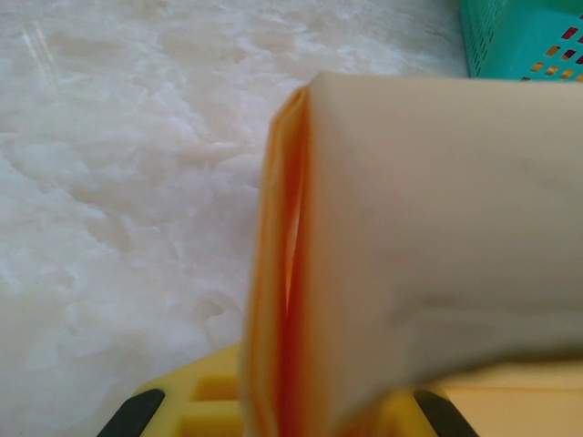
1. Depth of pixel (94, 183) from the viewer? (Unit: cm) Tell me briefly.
The range from the camera to pixel (94, 183) is 19.5 centimeters.
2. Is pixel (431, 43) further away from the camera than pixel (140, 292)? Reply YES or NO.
YES
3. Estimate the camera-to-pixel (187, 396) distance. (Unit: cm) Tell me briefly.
From where the picture was taken, pixel (187, 396) is about 6.1 centimeters away.
